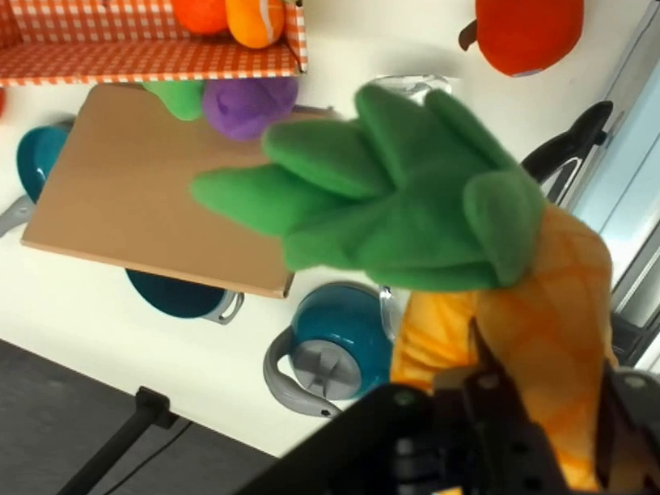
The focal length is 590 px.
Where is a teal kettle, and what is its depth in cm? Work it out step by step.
Position in the image: (335, 342)
Edges: (268, 389), (380, 316)
Size in pixels = √((380 − 268)² + (389 − 316)²) = 134 px
True size ≈ 12.6 cm
Distance = focal length × true size / size in pixels = 590 × 12.6 / 134 = 55.5 cm
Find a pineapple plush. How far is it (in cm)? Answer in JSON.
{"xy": [392, 194], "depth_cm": 14.9}
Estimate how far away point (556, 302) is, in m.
0.143
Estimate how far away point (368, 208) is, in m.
0.148
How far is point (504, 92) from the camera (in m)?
0.495
